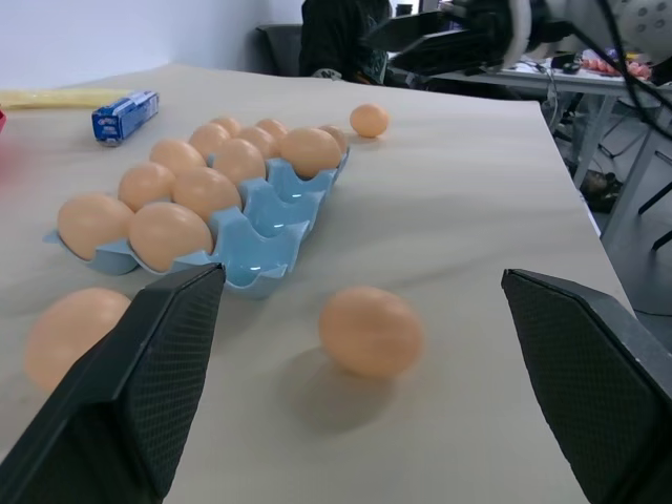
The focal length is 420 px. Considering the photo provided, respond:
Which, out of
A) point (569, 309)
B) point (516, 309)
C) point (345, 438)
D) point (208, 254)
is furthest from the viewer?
point (208, 254)

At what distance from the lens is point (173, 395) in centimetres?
7.2

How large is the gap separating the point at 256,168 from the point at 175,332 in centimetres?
24.2

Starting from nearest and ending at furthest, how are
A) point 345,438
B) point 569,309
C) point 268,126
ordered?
point 569,309, point 345,438, point 268,126

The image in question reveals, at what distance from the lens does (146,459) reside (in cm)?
6.3

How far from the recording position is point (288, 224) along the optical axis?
0.275 metres

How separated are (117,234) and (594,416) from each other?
230 millimetres

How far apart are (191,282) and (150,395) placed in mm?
25

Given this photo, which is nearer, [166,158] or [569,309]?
[569,309]

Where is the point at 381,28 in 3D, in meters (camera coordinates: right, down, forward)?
(0.042, -0.200, 0.366)

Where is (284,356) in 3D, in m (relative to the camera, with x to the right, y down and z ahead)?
(-0.024, 0.050, 0.199)

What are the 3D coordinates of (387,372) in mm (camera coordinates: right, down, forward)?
(23, 51, 176)

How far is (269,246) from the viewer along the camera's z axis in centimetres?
24.7

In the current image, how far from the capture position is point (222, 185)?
0.260 meters

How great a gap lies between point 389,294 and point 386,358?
3.1 centimetres

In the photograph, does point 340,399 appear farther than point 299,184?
No

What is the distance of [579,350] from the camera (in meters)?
0.072

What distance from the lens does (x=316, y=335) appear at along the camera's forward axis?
212 millimetres

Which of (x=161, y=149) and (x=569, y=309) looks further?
(x=161, y=149)

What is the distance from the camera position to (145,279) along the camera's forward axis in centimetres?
24.5

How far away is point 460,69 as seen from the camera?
1.028 ft

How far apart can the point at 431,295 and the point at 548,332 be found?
0.164 m

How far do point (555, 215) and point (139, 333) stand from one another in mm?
367
